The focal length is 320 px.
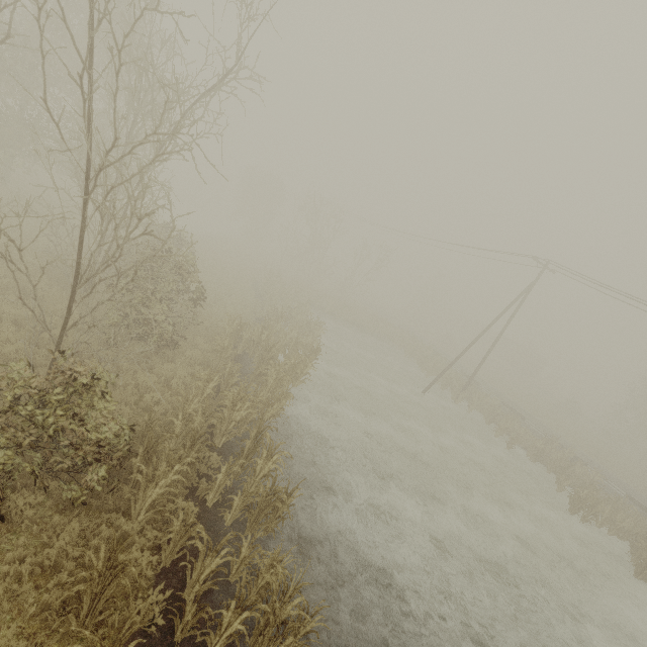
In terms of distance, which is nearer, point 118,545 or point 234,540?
point 118,545

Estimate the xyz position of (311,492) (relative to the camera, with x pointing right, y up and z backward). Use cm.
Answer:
(-36, -523, -998)

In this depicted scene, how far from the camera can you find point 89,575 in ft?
14.3

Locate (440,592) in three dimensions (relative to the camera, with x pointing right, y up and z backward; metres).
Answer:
(3.24, -7.47, -8.97)

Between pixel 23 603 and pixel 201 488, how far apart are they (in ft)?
11.2

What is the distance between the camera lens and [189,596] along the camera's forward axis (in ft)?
19.6

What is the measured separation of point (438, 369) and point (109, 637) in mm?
29335

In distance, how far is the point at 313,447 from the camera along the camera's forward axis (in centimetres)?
1212

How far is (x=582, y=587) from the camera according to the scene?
40.8ft

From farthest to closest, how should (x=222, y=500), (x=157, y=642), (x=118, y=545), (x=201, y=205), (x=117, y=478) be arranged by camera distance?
(x=201, y=205)
(x=222, y=500)
(x=117, y=478)
(x=118, y=545)
(x=157, y=642)

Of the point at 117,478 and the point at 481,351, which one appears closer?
the point at 117,478

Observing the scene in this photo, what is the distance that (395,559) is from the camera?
9.26 metres

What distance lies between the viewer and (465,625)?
844 centimetres

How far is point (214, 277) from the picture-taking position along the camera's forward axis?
82.0 ft

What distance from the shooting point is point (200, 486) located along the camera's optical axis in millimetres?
7938

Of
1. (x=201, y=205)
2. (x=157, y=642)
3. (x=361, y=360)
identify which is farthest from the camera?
(x=201, y=205)

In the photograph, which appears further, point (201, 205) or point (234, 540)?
point (201, 205)

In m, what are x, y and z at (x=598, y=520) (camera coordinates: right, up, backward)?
(14.81, -10.57, -17.39)

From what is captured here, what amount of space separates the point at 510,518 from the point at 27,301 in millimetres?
21158

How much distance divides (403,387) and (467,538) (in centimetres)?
1254

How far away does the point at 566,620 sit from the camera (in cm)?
1044

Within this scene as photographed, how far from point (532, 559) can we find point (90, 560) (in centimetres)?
1481

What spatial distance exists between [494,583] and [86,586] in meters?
11.5
